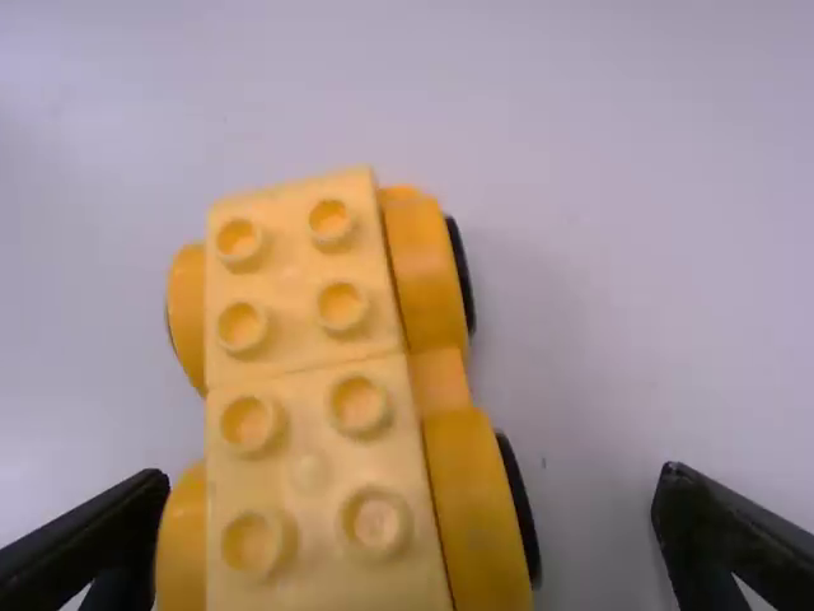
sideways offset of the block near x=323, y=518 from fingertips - Left 1.2 cm
